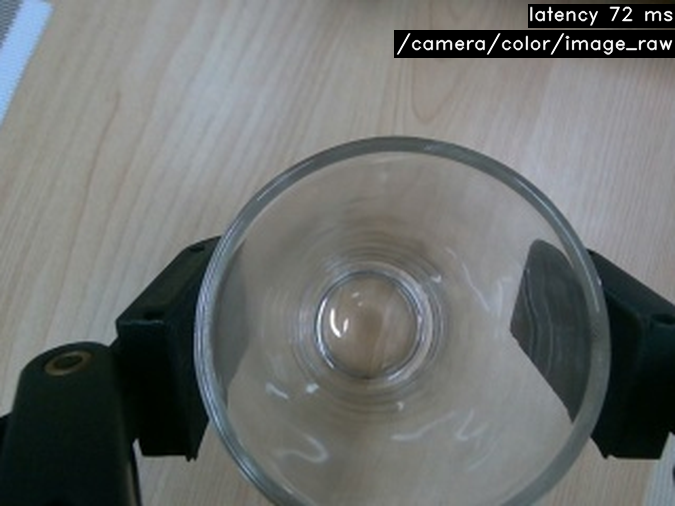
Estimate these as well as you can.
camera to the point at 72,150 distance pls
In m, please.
That's 0.20 metres.
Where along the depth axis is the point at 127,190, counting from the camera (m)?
Maybe 0.19 metres.
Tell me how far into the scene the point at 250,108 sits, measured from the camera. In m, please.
Roughly 0.20 metres from the viewpoint.
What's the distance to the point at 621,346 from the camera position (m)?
Its depth is about 0.07 metres.
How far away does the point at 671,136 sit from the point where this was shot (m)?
Looks like 0.19 metres.
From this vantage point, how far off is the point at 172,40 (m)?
Looks like 0.20 metres.
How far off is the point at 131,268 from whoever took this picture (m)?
Maybe 0.19 metres.
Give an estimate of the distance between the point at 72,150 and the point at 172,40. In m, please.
Looks like 0.06 metres.
